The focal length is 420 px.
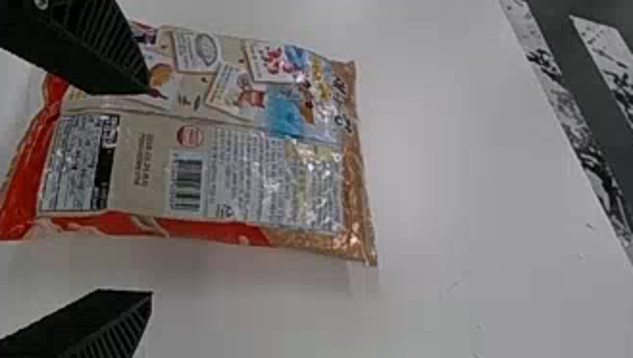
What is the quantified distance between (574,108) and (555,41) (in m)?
0.500

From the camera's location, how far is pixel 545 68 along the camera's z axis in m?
2.122

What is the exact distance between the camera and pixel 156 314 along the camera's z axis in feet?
0.776

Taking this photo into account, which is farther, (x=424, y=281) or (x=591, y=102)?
(x=591, y=102)

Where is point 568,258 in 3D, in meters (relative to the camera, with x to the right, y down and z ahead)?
(0.225, 0.072, 0.379)

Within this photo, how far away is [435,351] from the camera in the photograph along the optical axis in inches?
11.35

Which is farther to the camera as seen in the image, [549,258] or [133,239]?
[549,258]

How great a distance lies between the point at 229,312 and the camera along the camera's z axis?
0.252 metres

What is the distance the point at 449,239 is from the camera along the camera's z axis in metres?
0.342

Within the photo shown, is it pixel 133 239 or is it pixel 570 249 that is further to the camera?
pixel 570 249

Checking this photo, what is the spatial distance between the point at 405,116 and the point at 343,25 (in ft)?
0.390

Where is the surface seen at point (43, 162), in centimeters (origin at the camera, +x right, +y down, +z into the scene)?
(-15.0, -0.9, 22.2)

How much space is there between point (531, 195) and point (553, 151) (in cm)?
8.2

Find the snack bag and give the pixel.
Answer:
(202, 168)

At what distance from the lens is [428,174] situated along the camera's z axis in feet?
1.218

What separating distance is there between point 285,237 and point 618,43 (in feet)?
10.105

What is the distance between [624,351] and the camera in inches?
13.71

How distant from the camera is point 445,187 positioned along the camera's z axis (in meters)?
0.371
